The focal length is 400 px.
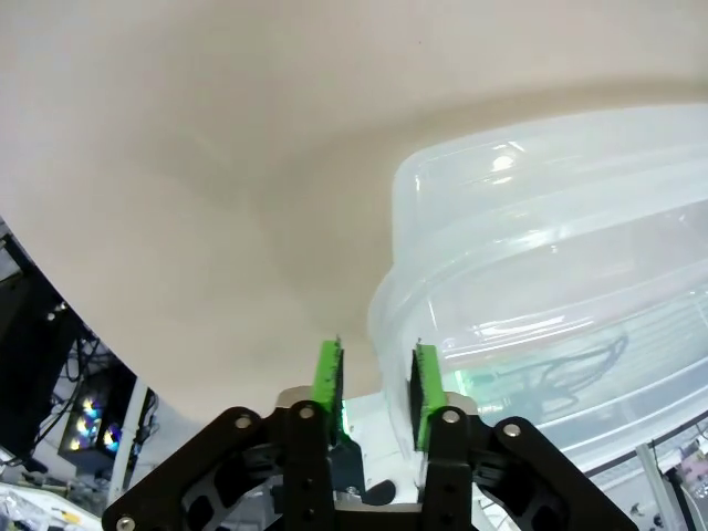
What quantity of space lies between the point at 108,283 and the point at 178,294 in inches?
1.57

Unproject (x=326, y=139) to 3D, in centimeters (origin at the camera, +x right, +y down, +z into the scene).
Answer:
(-0.8, -6.2, 17.7)

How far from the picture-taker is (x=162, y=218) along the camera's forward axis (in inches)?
7.03

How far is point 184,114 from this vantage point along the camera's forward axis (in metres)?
0.16

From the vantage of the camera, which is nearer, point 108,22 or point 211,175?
point 108,22

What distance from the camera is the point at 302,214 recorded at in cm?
19.6

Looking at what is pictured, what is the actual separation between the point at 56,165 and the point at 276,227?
11.5 cm

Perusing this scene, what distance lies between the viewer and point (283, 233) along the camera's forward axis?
200mm

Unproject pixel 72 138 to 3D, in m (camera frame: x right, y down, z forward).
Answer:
(-0.124, -0.062, 0.146)

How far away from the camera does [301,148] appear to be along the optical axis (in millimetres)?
177

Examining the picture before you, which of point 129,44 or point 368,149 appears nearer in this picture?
point 129,44

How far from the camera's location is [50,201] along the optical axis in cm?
15.9

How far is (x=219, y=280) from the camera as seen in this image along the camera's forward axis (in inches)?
8.10

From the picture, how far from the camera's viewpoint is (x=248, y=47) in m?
0.15

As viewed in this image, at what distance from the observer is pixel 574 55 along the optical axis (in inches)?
6.74

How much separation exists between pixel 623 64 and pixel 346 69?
0.17 m

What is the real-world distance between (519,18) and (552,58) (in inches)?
1.17

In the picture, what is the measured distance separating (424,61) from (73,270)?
20.5cm

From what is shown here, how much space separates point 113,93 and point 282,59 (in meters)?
0.08

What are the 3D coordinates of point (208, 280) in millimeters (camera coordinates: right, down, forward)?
(-72, 3, 204)
